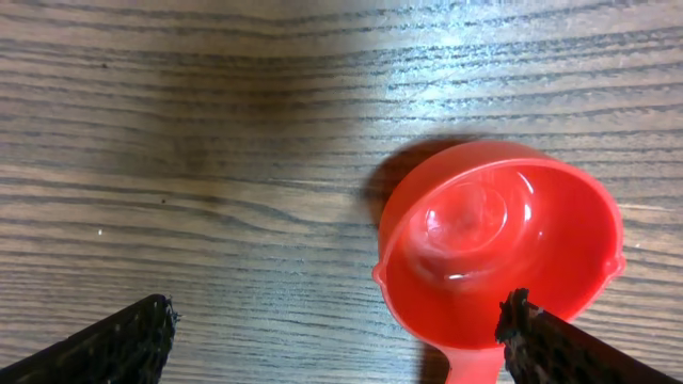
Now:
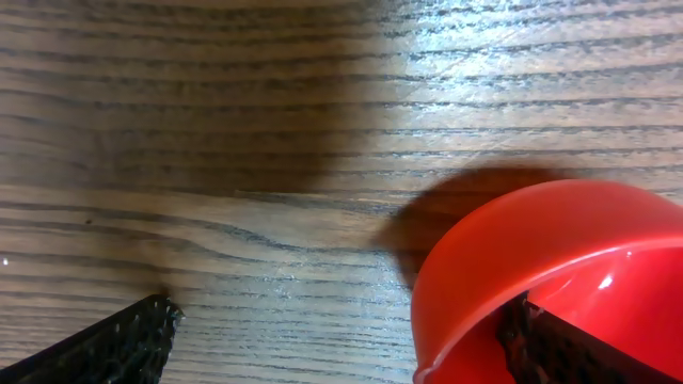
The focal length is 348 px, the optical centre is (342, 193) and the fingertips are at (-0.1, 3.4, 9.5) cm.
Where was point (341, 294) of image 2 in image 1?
[342, 259]
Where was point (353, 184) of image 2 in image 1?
[351, 174]
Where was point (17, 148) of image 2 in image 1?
[122, 149]
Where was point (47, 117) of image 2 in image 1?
[145, 128]
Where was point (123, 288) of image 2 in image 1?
[182, 254]
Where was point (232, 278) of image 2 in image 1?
[262, 246]
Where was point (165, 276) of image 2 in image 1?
[214, 244]
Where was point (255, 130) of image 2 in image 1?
[283, 136]
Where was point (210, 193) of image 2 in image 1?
[251, 181]
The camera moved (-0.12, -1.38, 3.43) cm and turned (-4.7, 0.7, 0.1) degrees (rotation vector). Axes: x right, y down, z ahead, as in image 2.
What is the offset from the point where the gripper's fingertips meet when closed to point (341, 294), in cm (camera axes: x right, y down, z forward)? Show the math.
Match in image 1: (342, 259)
Lens distortion: small
Corrected for the turn = (342, 259) rotated by (4.7, -0.7, -0.1) degrees = (338, 230)
Shift in y = 230 - 294 = -64 px
Pixels from centre = 230 - 193 = 37 px
Depth = (focal length * move down - pixels from centre * move ahead) / shift = (348 * (-1.38) - 37 * 3.43) / (-64) = (-480.24 - 126.91) / (-64) = -607.15 / (-64) = 9.5 cm
Right of the camera = (x - centre x) * depth / focal length = (341 - 342) * 9.5 / 348 = 0.0 cm
Down from the camera = (y - centre y) * depth / focal length = (294 - 193) * 9.5 / 348 = 2.8 cm
From the fingertips = (right, down, depth) - fingertips = (0.0, 2.8, 9.5) - (-0.1, 3.4, 9.5) = (0.1, -0.6, 0.0) cm
Is that point where the fingertips would close? yes
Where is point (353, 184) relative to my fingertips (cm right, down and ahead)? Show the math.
Match in image 1: (351, 174)
Lens distortion: small
Corrected for the turn = (351, 174) rotated by (4.7, -0.7, -0.1) degrees = (347, 145)
Shift in y = 145 - 184 = -39 px
Pixels from centre = 145 - 193 = -48 px
Depth = (focal length * move down - pixels from centre * move ahead) / shift = (348 * (-1.38) - (-48) * 3.43) / (-39) = (-480.24 - (-164.64)) / (-39) = -315.6 / (-39) = 8.1 cm
Right of the camera = (x - centre x) * depth / focal length = (353 - 342) * 8.1 / 348 = 0.3 cm
Down from the camera = (y - centre y) * depth / focal length = (184 - 193) * 8.1 / 348 = -0.2 cm
From the fingertips = (right, down, depth) - fingertips = (0.3, -0.2, 8.1) - (-0.1, 3.4, 9.5) = (0.4, -3.6, -1.4) cm
Is that point where the fingertips would close? no
